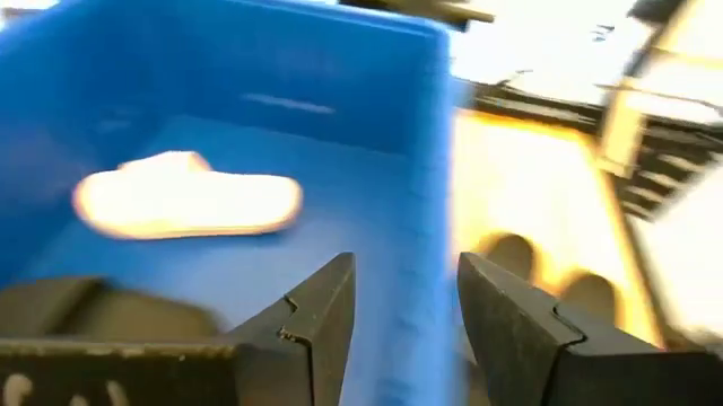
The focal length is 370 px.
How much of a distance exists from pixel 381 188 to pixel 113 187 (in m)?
0.34

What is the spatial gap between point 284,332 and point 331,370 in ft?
0.07

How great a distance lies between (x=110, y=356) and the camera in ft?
0.12

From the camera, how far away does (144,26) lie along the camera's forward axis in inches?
18.92

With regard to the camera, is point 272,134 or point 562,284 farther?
point 272,134

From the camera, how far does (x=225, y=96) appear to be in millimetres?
549

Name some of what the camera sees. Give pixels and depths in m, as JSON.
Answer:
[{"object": "pink slide", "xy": [185, 197], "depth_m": 0.429}, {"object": "blue wall", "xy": [435, 203], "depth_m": 0.248}]

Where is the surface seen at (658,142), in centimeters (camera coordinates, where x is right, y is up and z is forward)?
(47.1, 10.3, 58.0)

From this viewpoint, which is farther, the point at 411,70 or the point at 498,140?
the point at 498,140

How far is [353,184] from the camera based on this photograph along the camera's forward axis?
519mm

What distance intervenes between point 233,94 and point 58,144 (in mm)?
225

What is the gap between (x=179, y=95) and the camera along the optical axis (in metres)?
0.56

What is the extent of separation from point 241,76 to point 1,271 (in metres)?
0.35

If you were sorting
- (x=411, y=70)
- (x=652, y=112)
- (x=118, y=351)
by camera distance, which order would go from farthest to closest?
(x=652, y=112) > (x=411, y=70) > (x=118, y=351)

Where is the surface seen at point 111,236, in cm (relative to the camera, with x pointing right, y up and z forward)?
(-29.7, -3.5, 42.4)

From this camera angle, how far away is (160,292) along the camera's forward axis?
0.39 meters

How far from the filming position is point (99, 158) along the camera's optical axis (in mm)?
468

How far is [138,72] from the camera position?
508 millimetres
